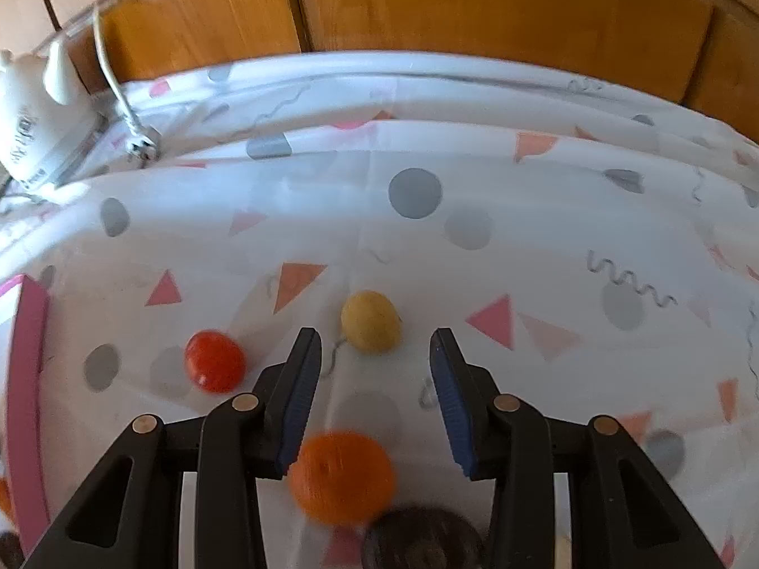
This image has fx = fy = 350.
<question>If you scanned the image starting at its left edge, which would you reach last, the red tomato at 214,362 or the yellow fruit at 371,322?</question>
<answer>the yellow fruit</answer>
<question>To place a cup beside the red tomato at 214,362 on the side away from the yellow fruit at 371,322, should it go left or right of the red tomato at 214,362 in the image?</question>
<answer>left</answer>
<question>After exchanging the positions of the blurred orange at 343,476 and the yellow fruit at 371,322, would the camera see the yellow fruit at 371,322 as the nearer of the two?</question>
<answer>yes</answer>
